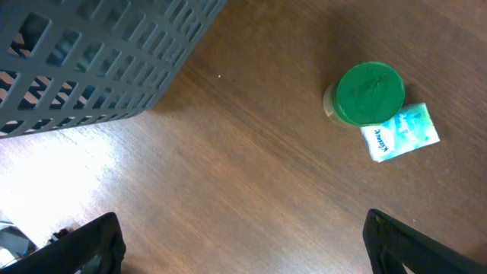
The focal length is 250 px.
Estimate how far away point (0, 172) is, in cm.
42.5
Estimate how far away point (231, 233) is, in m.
0.368
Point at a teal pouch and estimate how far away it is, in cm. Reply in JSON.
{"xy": [406, 133], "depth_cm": 29.8}
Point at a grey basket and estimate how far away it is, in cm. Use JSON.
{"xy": [95, 52], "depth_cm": 18.5}
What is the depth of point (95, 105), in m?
0.235
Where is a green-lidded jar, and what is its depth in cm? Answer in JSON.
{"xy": [364, 98], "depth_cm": 25.2}
